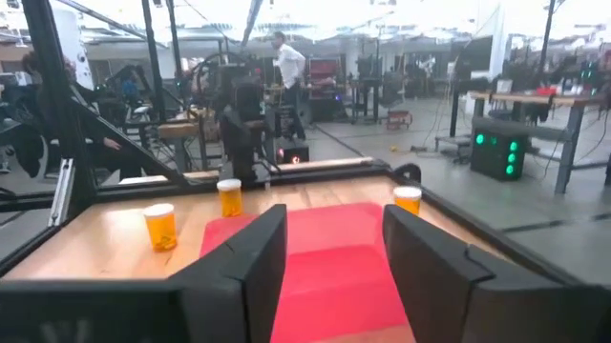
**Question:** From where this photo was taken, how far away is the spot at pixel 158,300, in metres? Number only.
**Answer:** 0.03

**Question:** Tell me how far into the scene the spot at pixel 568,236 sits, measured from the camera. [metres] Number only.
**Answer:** 2.28

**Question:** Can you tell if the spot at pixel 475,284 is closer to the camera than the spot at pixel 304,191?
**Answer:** Yes.

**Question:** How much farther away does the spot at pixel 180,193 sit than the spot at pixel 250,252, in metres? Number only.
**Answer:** 0.66

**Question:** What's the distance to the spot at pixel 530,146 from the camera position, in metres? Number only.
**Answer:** 3.60

